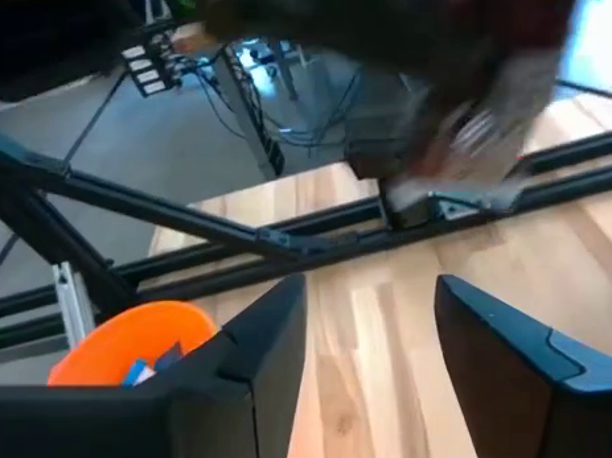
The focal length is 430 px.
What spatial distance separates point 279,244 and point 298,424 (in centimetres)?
18.2

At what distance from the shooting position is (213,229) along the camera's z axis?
0.46 metres

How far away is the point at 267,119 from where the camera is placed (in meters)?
1.80

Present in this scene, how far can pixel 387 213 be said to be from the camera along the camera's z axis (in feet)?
1.61

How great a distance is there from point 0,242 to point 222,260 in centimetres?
269.8

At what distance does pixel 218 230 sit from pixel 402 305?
8.02 inches

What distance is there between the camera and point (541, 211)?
1.477 ft

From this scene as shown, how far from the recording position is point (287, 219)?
0.55 meters

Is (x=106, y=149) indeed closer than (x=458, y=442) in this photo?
No

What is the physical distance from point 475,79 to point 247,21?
58mm

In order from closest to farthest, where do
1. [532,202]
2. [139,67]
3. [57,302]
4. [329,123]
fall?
1. [532,202]
2. [57,302]
3. [139,67]
4. [329,123]

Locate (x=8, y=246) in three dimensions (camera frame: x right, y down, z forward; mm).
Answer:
(-1678, 98, 2569)

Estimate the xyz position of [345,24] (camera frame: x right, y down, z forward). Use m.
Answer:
(0.008, -0.041, 0.085)

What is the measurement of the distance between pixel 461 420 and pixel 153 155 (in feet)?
9.00

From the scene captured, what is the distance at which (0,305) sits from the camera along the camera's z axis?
62.0 centimetres

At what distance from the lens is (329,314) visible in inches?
17.64

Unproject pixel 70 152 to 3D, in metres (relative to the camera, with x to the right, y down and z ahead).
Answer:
(-1.687, -0.552, 3.232)

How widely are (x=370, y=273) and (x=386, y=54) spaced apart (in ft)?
1.31

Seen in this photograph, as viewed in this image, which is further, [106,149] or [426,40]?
[106,149]

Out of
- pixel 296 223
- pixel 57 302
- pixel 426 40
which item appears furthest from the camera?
pixel 57 302

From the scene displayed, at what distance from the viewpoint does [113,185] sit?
16.99 inches

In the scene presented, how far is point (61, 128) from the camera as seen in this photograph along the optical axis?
364.0cm

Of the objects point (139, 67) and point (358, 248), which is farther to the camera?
point (139, 67)
